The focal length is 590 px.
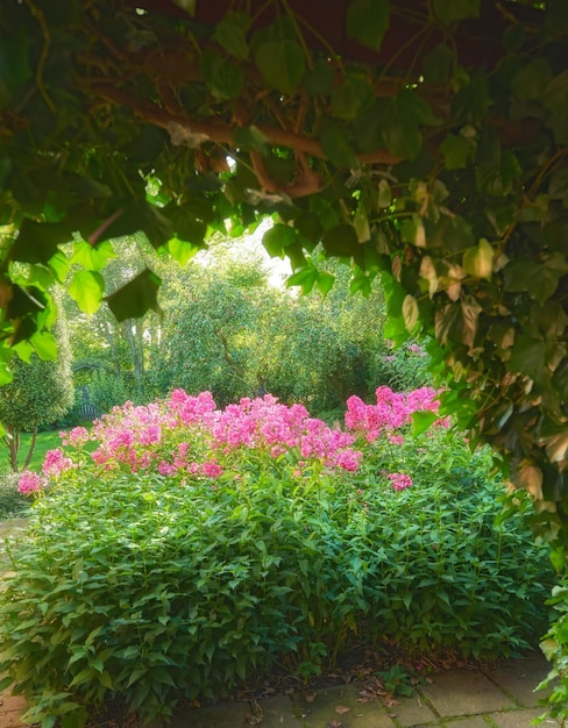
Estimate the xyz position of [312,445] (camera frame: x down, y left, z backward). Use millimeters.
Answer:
(454, -158, -3291)

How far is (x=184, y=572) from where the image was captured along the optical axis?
2566mm

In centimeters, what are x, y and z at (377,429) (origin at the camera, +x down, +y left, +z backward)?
(41, -58, -368)

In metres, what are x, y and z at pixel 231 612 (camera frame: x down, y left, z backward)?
(1.06, 0.23, -2.53)

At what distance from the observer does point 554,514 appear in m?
1.16

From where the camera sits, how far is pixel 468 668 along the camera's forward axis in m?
2.79

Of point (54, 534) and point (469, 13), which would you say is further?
point (54, 534)

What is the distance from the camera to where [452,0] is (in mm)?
720

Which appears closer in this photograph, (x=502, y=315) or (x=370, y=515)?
(x=502, y=315)

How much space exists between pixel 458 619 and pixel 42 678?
5.91ft

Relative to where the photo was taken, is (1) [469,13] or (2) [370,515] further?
(2) [370,515]

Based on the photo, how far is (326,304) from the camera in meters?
11.7

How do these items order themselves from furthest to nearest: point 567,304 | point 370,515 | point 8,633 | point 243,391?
point 243,391
point 370,515
point 8,633
point 567,304

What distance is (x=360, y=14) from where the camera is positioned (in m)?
0.73

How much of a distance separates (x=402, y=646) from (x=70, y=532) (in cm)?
168

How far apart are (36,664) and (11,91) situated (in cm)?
243

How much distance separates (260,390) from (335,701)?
9.78 metres

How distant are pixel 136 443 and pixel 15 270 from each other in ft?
8.06

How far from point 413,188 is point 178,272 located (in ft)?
38.1

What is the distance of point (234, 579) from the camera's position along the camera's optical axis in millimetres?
2539

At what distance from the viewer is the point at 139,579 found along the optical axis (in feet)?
8.34

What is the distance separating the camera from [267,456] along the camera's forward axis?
355 centimetres

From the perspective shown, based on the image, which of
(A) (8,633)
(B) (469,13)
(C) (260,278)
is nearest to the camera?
(B) (469,13)
